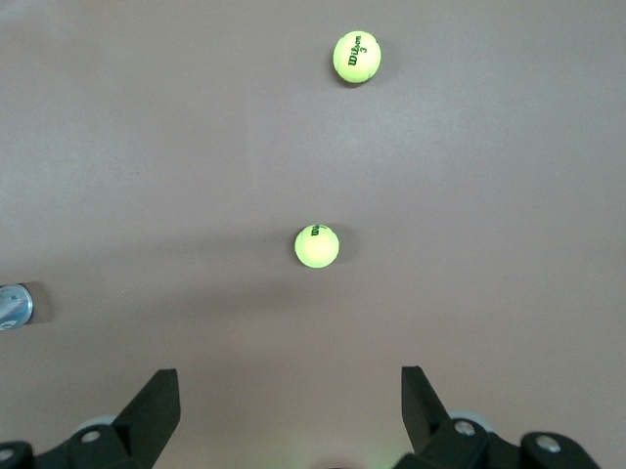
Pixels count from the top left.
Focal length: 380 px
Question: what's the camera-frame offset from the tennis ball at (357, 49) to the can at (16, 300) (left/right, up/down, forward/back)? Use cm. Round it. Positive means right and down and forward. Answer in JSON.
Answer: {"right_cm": -56, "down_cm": 37, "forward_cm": 12}

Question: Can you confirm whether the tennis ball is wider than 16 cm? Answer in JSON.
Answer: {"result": false}

